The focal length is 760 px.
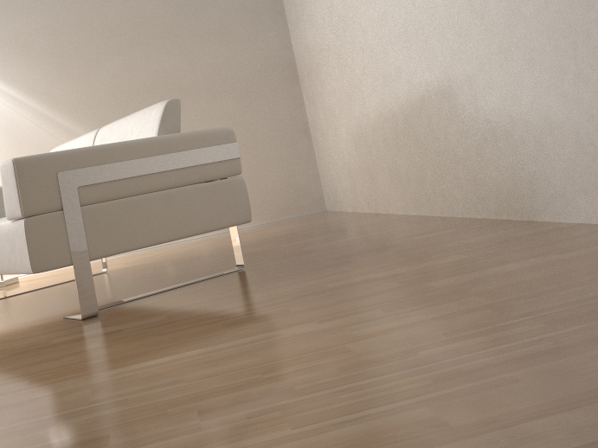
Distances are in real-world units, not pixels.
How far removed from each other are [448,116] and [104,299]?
164 centimetres

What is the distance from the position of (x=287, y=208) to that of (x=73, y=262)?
3281 millimetres

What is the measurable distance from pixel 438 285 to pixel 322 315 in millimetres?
310

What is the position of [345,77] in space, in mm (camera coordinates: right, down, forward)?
(292, -899, 4623)

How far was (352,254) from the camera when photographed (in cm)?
292

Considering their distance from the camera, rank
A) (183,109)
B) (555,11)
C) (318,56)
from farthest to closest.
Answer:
1. (183,109)
2. (318,56)
3. (555,11)

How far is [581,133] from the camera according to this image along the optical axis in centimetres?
242

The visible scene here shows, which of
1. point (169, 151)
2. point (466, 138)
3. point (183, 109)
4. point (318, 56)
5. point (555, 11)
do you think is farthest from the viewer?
point (183, 109)

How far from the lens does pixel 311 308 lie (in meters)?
2.00

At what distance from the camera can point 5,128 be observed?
5.32 meters

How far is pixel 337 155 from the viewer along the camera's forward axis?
5.22 metres

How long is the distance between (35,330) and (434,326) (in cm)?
153

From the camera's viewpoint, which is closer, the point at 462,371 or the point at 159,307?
the point at 462,371

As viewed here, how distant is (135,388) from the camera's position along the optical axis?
5.01 feet

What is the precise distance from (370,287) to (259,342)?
503mm

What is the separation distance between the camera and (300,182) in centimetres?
579

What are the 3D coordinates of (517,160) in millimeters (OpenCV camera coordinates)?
(803, -239, 2852)

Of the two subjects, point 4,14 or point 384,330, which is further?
point 4,14

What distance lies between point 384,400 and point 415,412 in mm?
81

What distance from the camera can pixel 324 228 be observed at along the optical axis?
4.30 meters

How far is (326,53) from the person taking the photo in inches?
193

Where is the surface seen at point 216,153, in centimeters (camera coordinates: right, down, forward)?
(-32, -27, 293)

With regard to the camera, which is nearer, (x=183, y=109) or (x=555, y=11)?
(x=555, y=11)
